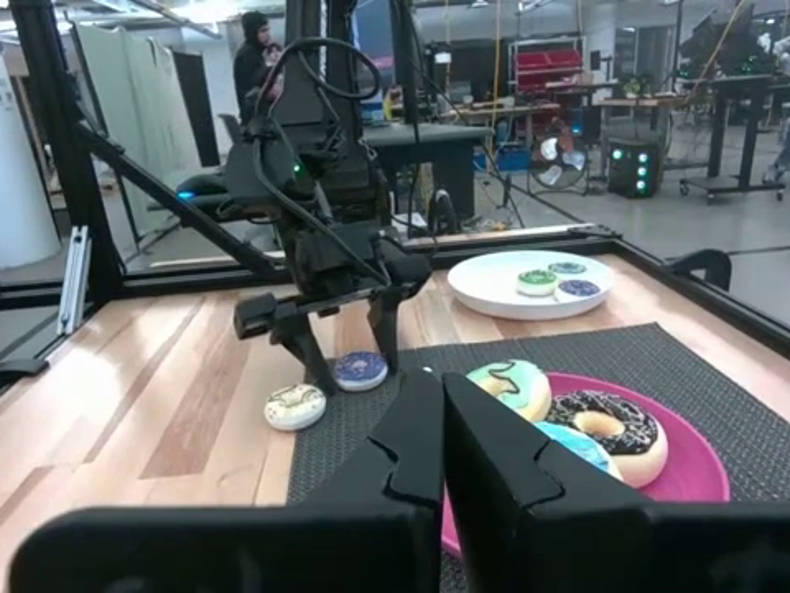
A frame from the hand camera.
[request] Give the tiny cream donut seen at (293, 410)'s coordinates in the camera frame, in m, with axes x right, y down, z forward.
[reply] (-0.075, 0.086, 0.422)
